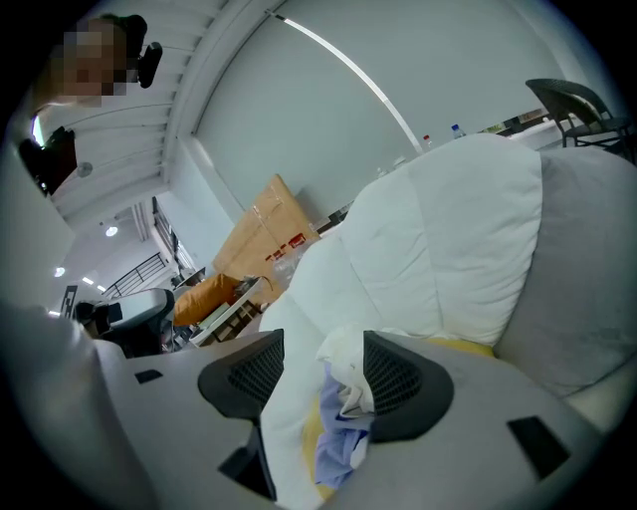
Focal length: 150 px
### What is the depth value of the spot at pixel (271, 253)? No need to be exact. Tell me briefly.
1.6m, roughly.

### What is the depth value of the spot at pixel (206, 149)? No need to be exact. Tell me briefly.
1.6m, roughly.

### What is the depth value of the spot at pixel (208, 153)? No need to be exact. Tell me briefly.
1.6m, roughly.

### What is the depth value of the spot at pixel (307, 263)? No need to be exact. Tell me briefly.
0.5m, roughly.

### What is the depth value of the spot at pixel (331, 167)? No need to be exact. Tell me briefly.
1.2m, roughly.

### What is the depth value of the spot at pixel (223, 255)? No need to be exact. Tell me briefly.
2.1m, roughly.

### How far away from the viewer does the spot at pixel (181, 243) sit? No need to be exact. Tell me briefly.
3.0m or so.

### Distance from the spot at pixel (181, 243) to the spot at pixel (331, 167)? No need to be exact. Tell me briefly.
About 4.1m, straight-line.

